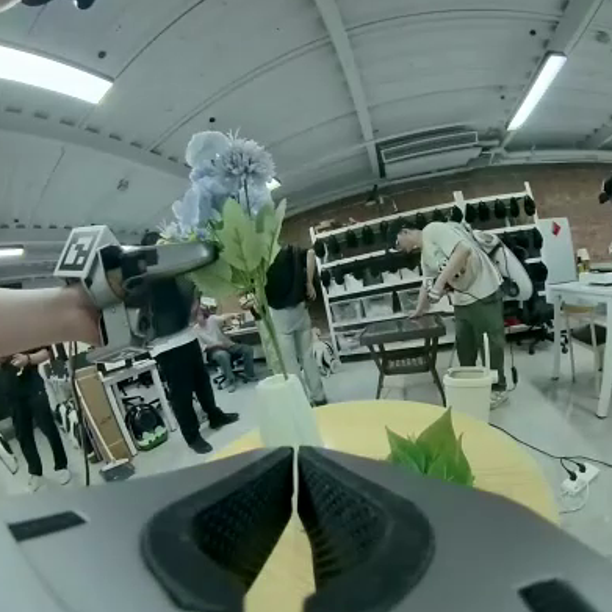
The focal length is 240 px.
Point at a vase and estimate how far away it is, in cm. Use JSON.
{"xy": [288, 423], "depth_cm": 23.2}
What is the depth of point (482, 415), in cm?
118.6
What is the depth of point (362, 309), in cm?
313.8
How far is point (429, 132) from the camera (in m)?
2.108
